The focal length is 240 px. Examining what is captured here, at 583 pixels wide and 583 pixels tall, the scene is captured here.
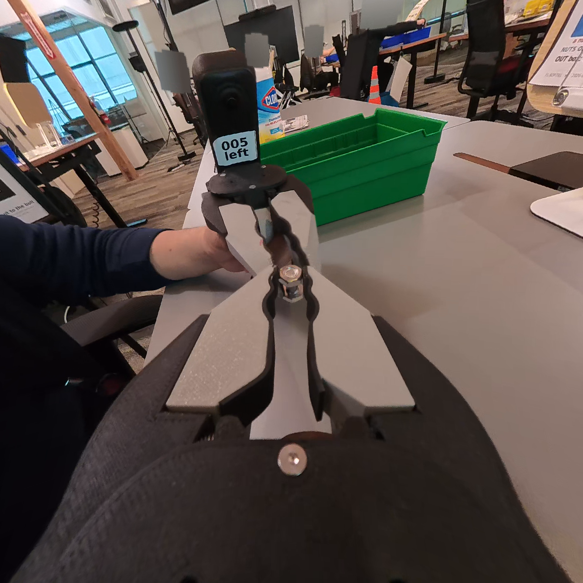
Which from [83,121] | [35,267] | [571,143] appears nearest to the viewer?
[35,267]

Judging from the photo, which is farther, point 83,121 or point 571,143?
point 83,121

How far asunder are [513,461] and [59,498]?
1.224 ft

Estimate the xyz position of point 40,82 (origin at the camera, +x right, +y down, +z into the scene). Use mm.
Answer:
(-4282, -3572, 4179)

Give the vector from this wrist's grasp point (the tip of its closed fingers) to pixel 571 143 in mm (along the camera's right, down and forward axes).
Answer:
(486, -243, 271)

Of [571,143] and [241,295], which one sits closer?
[241,295]

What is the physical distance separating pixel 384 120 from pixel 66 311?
2128mm

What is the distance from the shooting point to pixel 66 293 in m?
0.360

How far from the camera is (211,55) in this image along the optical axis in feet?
0.567

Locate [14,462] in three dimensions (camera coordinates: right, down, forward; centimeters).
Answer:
(-24.8, 15.3, 21.8)

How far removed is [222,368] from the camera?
0.241 ft

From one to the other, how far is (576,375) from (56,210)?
1046mm

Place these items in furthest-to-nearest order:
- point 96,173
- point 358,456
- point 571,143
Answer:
point 96,173 > point 571,143 > point 358,456

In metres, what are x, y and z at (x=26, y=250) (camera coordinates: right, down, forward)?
(-0.346, -0.054, 0.319)

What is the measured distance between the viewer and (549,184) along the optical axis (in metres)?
0.363

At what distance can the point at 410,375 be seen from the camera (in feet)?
0.236

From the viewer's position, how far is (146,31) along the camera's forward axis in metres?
4.808

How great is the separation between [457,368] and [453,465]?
0.182 meters

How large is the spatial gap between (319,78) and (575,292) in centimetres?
616.5

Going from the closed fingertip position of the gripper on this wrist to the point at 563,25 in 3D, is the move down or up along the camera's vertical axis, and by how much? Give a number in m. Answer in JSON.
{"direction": "up", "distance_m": 0.250}

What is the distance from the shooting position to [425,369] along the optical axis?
0.074 m

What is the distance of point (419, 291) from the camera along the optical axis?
0.267 m

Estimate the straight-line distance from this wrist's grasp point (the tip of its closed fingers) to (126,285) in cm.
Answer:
33.8

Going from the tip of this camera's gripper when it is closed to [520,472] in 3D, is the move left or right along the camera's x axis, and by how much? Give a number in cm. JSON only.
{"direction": "right", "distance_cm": 14.0}

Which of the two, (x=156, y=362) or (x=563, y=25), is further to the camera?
(x=563, y=25)

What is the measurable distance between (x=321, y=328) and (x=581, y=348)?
0.791 ft

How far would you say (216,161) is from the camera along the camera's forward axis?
9.13 inches
